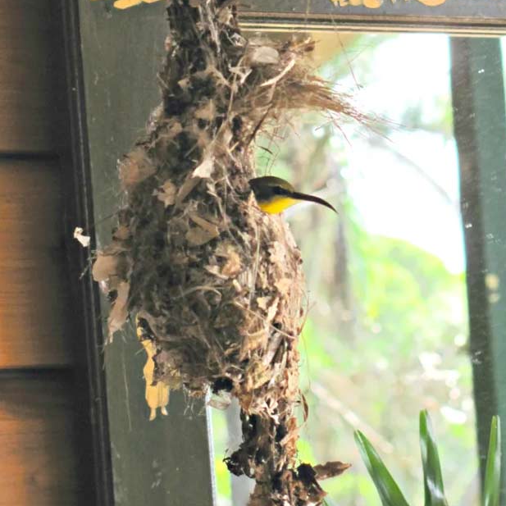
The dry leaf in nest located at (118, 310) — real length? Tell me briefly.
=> About 2.6cm, I think.
